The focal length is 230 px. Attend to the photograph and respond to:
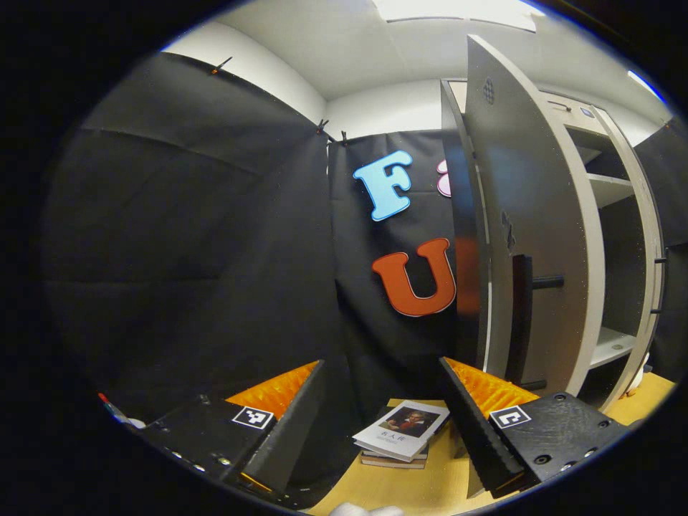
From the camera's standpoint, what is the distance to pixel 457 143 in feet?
1.18

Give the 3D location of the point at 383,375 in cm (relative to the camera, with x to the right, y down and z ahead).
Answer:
(15.4, 59.6, 90.9)

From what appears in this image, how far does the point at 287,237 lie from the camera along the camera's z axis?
28.72 inches

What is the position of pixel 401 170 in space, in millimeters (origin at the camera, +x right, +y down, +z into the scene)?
(226, -416, 887)

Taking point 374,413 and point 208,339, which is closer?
point 208,339

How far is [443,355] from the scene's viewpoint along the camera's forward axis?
82.4cm

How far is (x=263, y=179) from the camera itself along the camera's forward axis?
2.117ft

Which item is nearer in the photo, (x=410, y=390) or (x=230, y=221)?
(x=230, y=221)

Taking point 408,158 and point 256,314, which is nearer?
point 256,314

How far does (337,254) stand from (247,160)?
53.8 centimetres

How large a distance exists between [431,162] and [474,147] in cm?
60.8

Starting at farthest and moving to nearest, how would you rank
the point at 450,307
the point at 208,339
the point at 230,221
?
1. the point at 450,307
2. the point at 230,221
3. the point at 208,339

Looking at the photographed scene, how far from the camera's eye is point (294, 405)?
88mm

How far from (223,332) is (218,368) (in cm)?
11.8

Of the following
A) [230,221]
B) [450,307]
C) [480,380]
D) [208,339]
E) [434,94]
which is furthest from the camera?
[434,94]

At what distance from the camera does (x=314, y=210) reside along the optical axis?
84.9cm

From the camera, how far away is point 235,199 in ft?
1.87

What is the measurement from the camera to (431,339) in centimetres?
84.6

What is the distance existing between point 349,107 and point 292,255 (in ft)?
4.70

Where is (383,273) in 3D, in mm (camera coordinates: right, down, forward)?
(156, 70, 924)

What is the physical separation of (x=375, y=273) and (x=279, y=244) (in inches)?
16.56

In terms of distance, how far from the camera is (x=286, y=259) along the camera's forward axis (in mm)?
719

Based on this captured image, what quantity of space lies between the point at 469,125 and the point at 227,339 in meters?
0.77
